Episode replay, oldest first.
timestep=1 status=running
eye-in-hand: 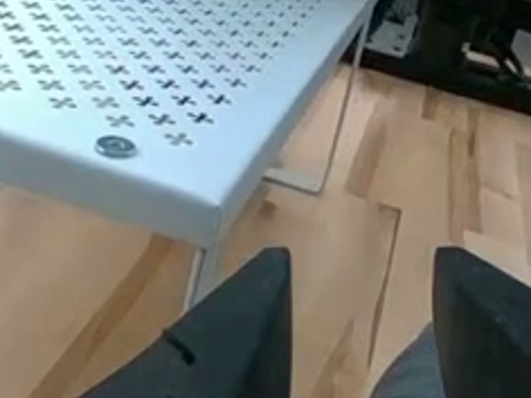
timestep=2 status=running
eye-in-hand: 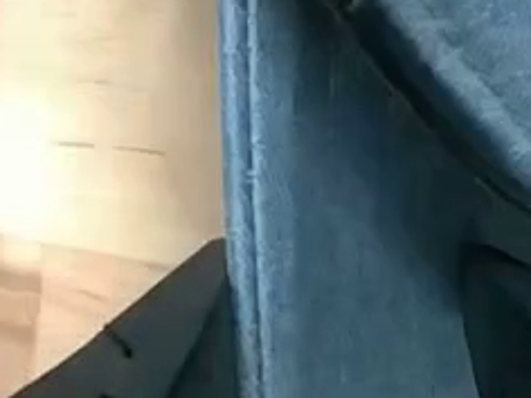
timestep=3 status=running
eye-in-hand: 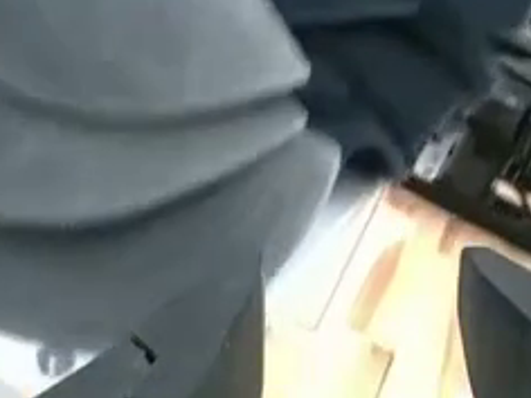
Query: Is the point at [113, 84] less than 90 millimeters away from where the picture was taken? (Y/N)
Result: N
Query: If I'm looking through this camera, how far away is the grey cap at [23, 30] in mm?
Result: Approximately 178 millimeters
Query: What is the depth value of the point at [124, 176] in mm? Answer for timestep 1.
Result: Approximately 167 millimeters
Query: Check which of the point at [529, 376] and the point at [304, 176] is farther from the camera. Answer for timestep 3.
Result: The point at [304, 176]
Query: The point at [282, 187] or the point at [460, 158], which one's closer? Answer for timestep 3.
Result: The point at [282, 187]
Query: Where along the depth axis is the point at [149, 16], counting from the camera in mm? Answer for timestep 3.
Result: Approximately 192 millimeters
